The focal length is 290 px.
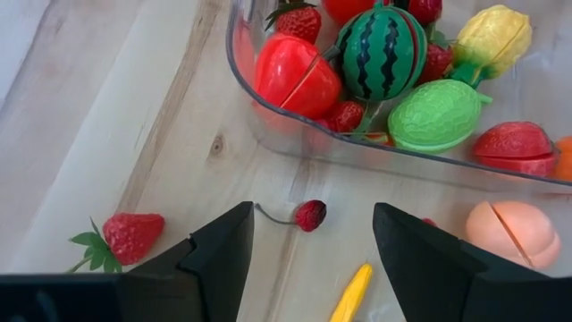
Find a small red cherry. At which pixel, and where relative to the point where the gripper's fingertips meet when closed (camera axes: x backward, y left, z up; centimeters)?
(311, 215), offset (-8.6, -0.5, -1.6)

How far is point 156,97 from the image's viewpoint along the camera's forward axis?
21.0 cm

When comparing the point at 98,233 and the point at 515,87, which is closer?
the point at 98,233

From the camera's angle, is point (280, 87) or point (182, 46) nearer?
point (280, 87)

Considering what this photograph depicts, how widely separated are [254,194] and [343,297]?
0.10m

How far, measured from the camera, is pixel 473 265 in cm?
6.1

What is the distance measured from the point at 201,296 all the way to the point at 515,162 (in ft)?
0.77

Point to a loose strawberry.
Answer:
(132, 234)

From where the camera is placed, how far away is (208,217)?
0.20m

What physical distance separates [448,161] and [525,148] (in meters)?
0.05

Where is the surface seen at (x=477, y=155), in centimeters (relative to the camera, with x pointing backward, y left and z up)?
(-22.8, -15.0, 0.7)

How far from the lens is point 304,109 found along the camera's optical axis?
181mm

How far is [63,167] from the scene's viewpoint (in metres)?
0.19

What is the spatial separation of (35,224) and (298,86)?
0.625 feet

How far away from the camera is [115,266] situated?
17.8cm

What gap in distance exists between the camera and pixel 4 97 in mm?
194

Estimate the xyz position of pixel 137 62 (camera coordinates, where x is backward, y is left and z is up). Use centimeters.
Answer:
(-21.2, 11.2, 7.5)

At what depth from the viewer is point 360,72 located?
0.18 meters

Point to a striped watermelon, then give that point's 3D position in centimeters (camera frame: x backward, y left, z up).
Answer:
(381, 54), at (-17.6, -5.7, 6.7)

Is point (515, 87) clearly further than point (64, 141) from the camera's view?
Yes
